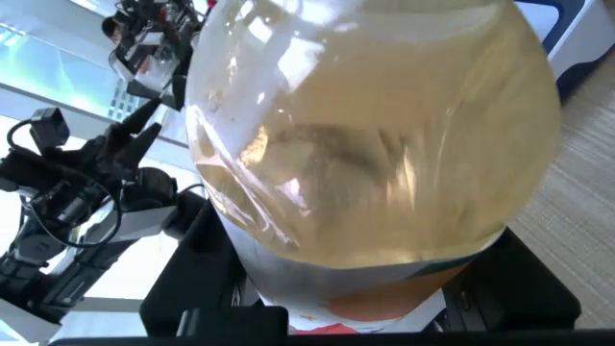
### Between pixel (20,250) and pixel (610,139), which is nearer the lens?
pixel (610,139)

### Looking at this photo, what's the depth of pixel (577,127)? Use meters. Just the number.
0.275

### I'm trying to tell which is farther from the camera, pixel (91,264) or pixel (584,177).
pixel (91,264)

### When you look at this photo, can you tell me which of the two, pixel (602,180) or pixel (80,199), is positioned farther away from the camera that took it?
pixel (80,199)

